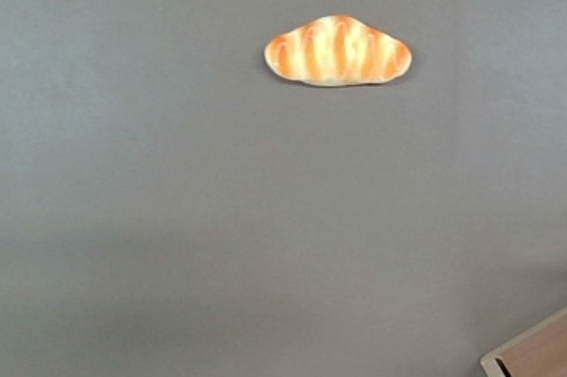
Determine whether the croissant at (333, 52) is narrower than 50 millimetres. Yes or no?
no
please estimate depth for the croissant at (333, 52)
It's roughly 559 millimetres from the lens.
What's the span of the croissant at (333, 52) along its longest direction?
About 134 millimetres, I think.
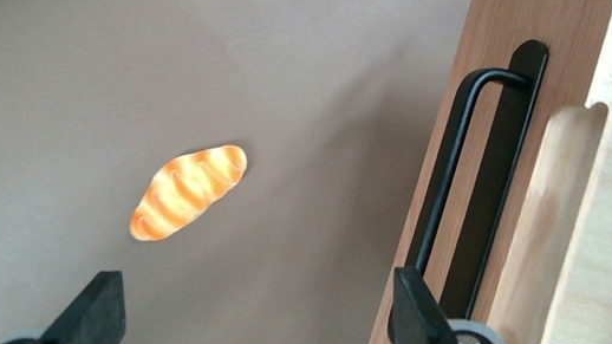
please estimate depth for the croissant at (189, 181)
It's roughly 456 millimetres from the lens.
